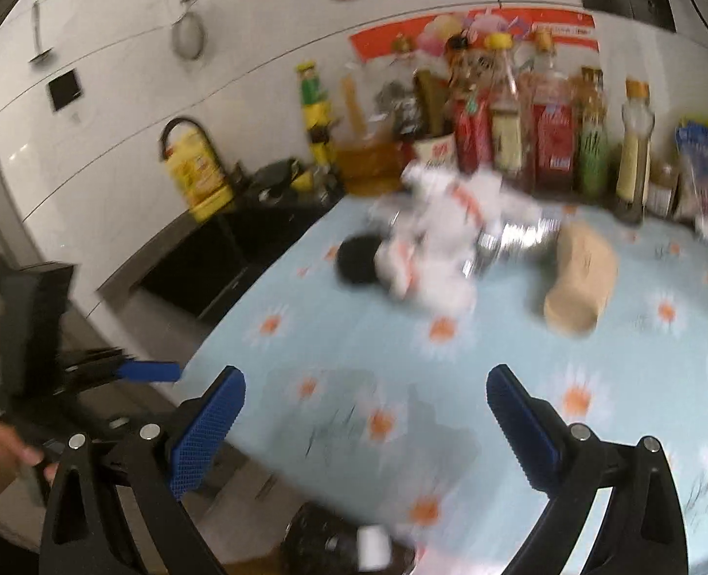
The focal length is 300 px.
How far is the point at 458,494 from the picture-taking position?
0.151 metres

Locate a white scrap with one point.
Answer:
(374, 547)

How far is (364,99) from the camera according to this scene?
0.432 meters

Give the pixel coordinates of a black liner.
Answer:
(328, 554)

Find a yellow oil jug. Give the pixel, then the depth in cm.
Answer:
[196, 174], 66.8 cm

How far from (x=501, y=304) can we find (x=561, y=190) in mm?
270

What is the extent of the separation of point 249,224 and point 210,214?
0.138m

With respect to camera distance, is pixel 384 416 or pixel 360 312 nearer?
pixel 384 416

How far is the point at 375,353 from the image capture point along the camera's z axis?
259 millimetres

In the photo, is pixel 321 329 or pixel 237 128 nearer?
pixel 321 329

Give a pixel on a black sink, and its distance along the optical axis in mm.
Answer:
(231, 252), 783 mm

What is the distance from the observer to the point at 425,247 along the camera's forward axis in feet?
0.862

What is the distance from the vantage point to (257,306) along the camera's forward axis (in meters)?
0.358

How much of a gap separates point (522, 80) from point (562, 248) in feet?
0.861

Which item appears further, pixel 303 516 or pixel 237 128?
pixel 237 128

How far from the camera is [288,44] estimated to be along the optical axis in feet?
1.495

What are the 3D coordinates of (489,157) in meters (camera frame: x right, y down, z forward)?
(0.206, -0.200, 0.394)

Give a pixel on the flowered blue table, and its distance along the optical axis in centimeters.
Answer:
(514, 354), 21.5 centimeters

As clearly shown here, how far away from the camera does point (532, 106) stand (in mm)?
306

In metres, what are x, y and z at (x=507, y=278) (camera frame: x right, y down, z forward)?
(0.157, -0.010, 0.279)

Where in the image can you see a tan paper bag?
[582, 281]

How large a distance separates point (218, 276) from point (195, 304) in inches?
3.97

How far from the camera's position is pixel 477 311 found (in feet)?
0.854
